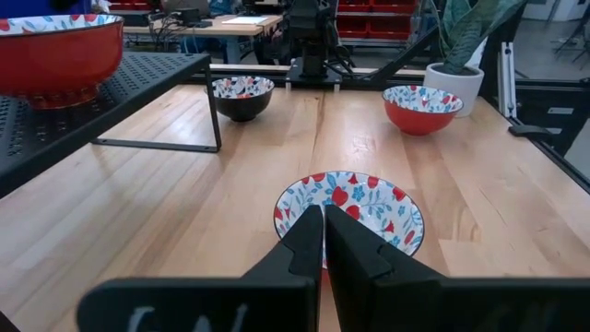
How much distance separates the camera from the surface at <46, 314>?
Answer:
about 234 mm
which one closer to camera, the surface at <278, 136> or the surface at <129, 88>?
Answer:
the surface at <129, 88>
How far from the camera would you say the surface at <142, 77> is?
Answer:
about 292 mm
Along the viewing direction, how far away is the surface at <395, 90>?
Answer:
about 514 mm
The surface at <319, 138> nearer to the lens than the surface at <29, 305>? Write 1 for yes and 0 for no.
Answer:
0
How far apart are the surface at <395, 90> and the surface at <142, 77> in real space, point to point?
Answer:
about 393 mm
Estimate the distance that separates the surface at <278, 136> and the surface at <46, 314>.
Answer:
about 345 mm
